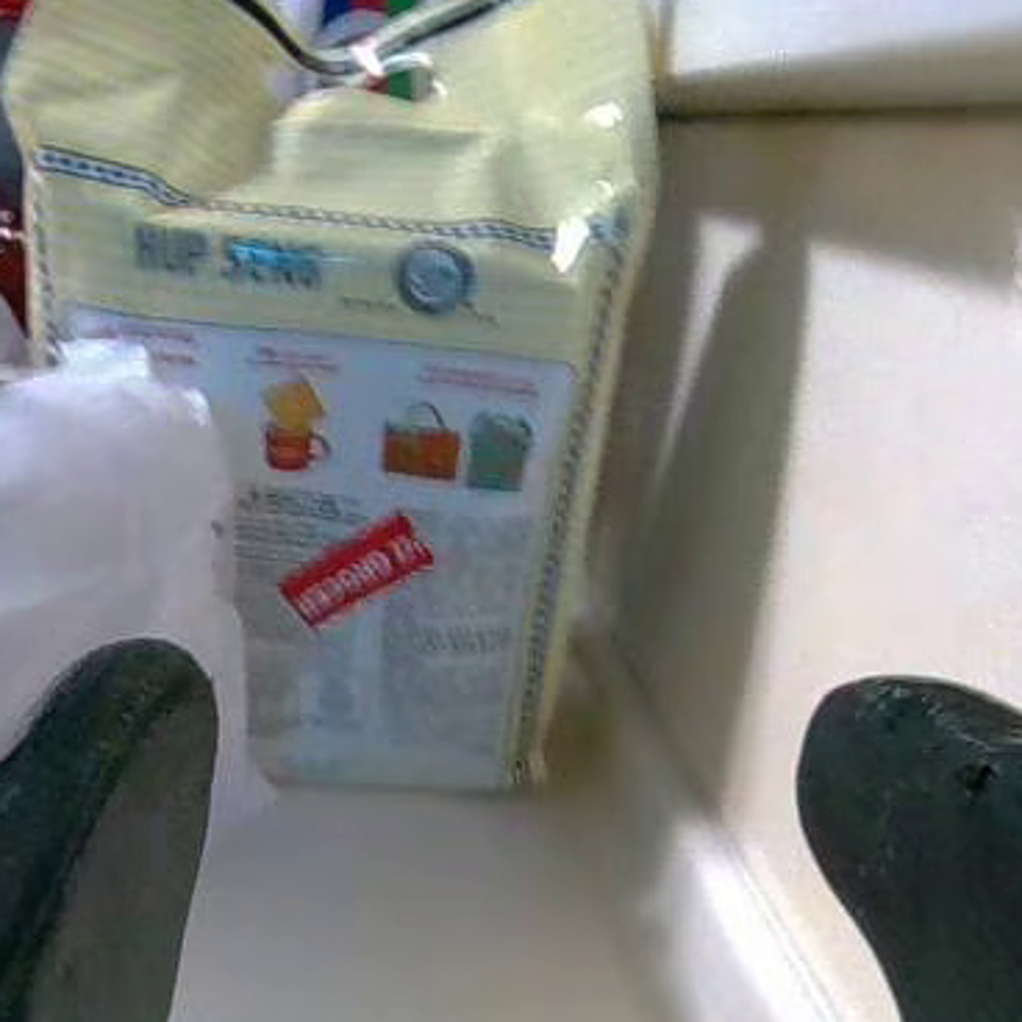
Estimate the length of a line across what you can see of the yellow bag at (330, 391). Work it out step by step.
Real span ≈ 21.7 cm
Edge pixels: (330, 37), (330, 781)
Apparent span = 781 − 37 = 744 px
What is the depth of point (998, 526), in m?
0.18
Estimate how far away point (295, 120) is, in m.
0.29
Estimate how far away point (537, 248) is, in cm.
26.5
